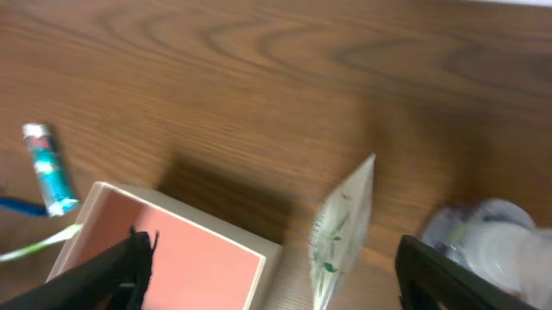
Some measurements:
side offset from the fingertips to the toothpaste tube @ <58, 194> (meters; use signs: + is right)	-0.303
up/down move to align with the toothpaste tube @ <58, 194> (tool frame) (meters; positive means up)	-0.142
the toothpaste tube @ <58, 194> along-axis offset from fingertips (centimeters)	25.6
